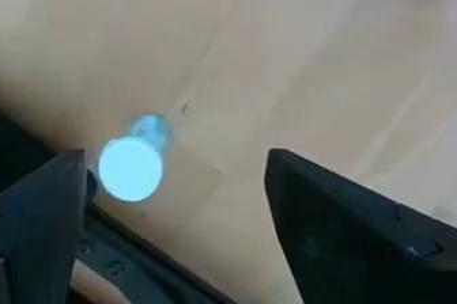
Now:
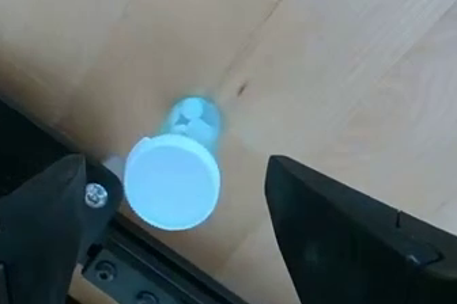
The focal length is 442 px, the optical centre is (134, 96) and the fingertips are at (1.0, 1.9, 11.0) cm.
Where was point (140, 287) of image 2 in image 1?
[110, 257]
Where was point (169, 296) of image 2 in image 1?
[132, 264]
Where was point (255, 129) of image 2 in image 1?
[194, 137]
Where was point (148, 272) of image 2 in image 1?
[115, 245]
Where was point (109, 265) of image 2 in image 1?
[87, 242]
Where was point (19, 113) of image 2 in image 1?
[19, 126]
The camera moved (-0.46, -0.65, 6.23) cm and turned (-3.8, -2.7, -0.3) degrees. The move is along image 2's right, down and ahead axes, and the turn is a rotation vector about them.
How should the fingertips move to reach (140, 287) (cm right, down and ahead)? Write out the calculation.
Same point in image 1: (110, 257)
Lens distortion: small
Corrected for the turn = (110, 257) rotated by (3.8, 2.7, 0.3) degrees = (130, 224)
Shift in y = 224 - 287 = -63 px
Pixels from centre = 224 - 96 = 128 px
Depth = (focal length * move down - pixels from centre * move ahead) / shift = (442 * (-0.65) - 128 * 6.23) / (-63) = (-287.3 - 797.44) / (-63) = -1084.74 / (-63) = 17.2 cm
Right of the camera = (x - centre x) * depth / focal length = (140 - 134) * 17.2 / 442 = 0.2 cm
Down from the camera = (y - centre y) * depth / focal length = (287 - 96) * 17.2 / 442 = 7.4 cm
Offset = (right, down, depth) - fingertips = (0.2, 7.4, 17.2) - (1.0, 1.9, 11.0) = (-0.8, 5.5, 6.2) cm
Would the fingertips close on that exact spot? no
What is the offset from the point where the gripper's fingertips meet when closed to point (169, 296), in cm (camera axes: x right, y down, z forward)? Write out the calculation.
Same point in image 1: (132, 264)
Lens distortion: small
Corrected for the turn = (132, 264) rotated by (3.8, 2.7, 0.3) degrees = (152, 231)
Shift in y = 231 - 296 = -65 px
Pixels from centre = 231 - 96 = 135 px
Depth = (focal length * move down - pixels from centre * move ahead) / shift = (442 * (-0.65) - 135 * 6.23) / (-65) = (-287.3 - 841.05) / (-65) = -1128.35 / (-65) = 17.4 cm
Right of the camera = (x - centre x) * depth / focal length = (169 - 134) * 17.4 / 442 = 1.4 cm
Down from the camera = (y - centre y) * depth / focal length = (296 - 96) * 17.4 / 442 = 7.9 cm
Offset = (right, down, depth) - fingertips = (1.4, 7.9, 17.4) - (1.0, 1.9, 11.0) = (0.4, 6.0, 6.4) cm
Would the fingertips close on that exact spot? no
